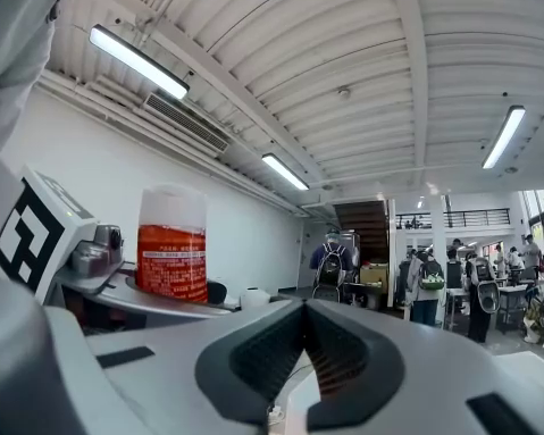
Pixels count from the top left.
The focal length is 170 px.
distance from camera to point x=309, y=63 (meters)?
1.22 meters.
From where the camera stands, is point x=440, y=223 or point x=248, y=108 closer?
Point x=248, y=108.
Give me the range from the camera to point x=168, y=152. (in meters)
2.59 meters.
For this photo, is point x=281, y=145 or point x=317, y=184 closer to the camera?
Point x=281, y=145.
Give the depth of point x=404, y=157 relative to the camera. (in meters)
2.09 meters.
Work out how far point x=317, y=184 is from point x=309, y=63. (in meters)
2.27 meters.
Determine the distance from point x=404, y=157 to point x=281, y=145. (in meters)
1.97 meters.
